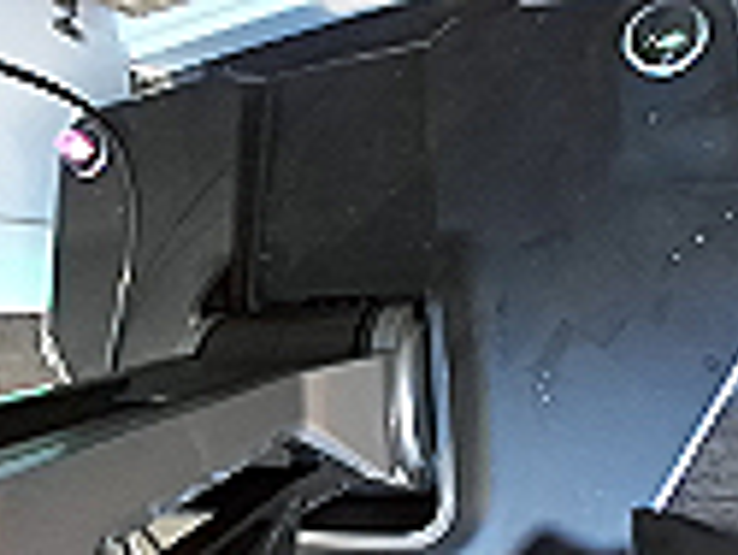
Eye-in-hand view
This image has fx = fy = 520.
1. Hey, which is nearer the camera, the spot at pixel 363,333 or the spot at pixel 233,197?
the spot at pixel 363,333
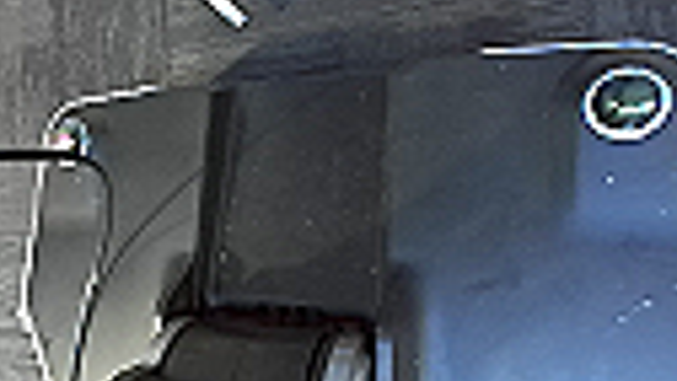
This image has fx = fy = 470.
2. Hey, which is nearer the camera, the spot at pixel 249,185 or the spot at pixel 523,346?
the spot at pixel 523,346
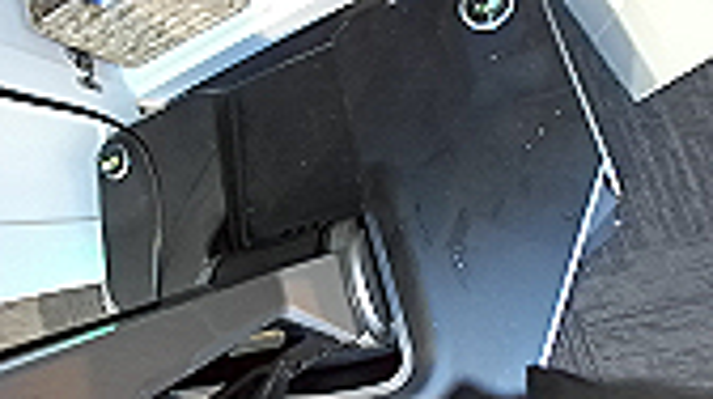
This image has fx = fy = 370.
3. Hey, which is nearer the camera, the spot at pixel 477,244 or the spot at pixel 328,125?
the spot at pixel 477,244
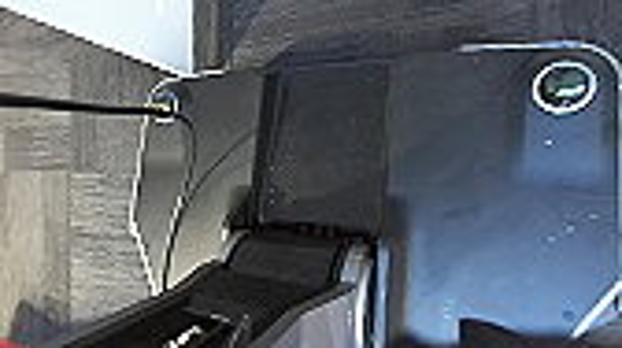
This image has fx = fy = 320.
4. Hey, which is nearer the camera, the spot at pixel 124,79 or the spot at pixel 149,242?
the spot at pixel 149,242
